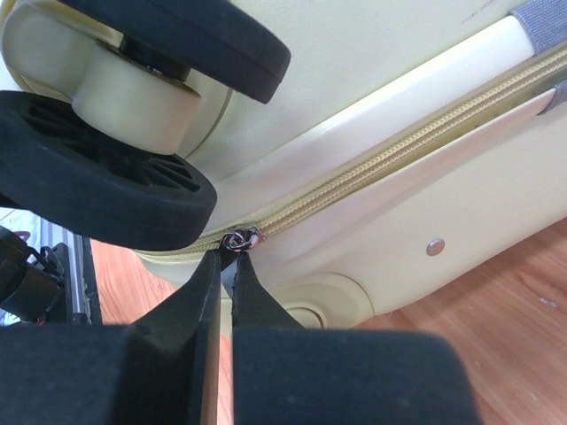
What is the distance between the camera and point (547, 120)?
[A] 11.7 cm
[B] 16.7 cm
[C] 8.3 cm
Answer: B
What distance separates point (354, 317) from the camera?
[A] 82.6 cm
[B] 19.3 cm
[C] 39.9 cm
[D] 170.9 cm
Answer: B
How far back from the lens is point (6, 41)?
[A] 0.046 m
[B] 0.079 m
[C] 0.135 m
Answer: B
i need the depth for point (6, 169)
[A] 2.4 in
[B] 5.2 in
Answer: A
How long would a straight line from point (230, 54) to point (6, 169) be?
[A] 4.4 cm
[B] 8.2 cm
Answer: A
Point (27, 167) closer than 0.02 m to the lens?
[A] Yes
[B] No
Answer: B
